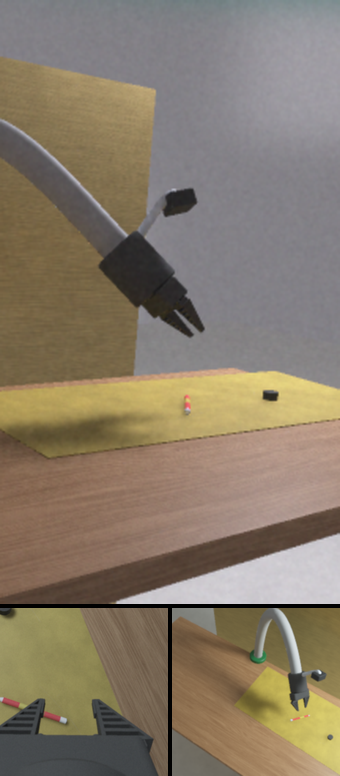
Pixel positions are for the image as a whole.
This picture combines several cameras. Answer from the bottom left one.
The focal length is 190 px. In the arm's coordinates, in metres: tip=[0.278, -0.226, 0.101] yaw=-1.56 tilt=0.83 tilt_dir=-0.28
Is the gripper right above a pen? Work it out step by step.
Pen: at (22, 705)
Where the gripper would land if lowered straight down: (45, 710)
Offset right in the image ≈ -0.031 m
Offset up in the image ≈ 0.004 m
Image right, in the arm's axes = (cos(yaw), sin(yaw)) = (cos(-1.56), sin(-1.56)) = (0.011, -1.000)
Image up, in the arm's axes = (-sin(yaw), cos(yaw)) = (1.000, 0.011)
Move = offset right × image right + offset up × image up = -0.031 × (0.011, -1.000) + 0.004 × (1.000, 0.011) = (0.004, 0.031) m
Goal = tip + move = (0.278, -0.226) + (0.004, 0.031) = (0.282, -0.195) m
Distance to move = √(0.004² + 0.031²) = 0.031 m
Lined up (within 0.02 m)? 0.031 ≥ 0.02, so no
